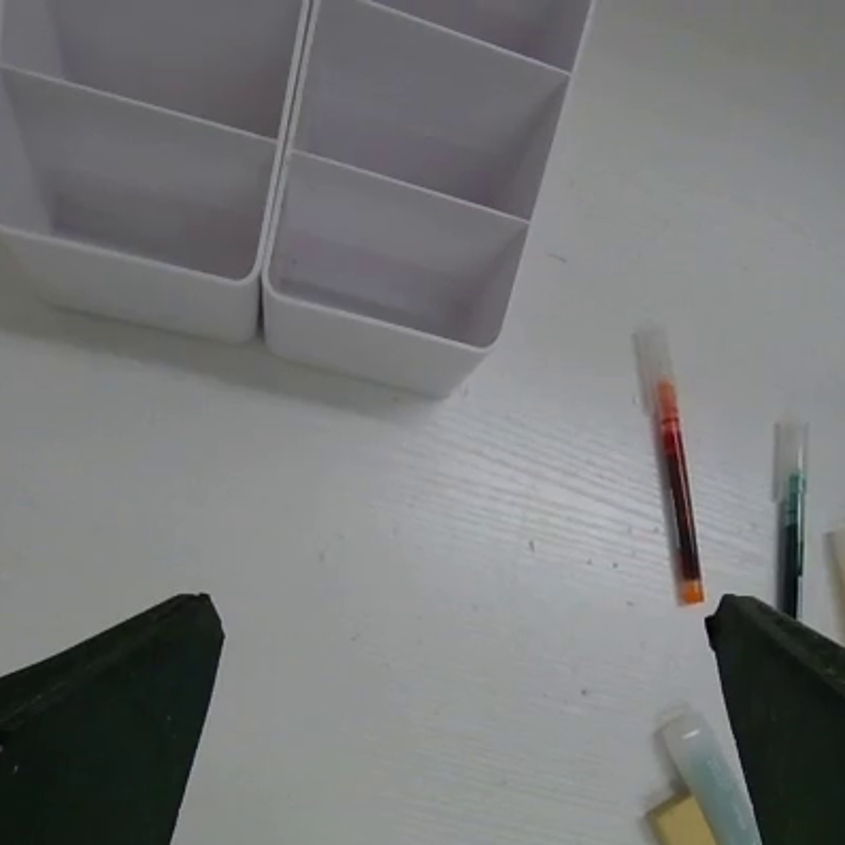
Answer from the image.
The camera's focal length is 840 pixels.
Compared with the fingertips, the green highlighter sits off to the side by 0.11 metres right.
The axial distance from the jaws to the green highlighter is 0.05 metres.
For alignment with the tan eraser, the direction of travel is right.
The remaining forward travel before the fingers are even with the tan eraser is 0.05 metres.
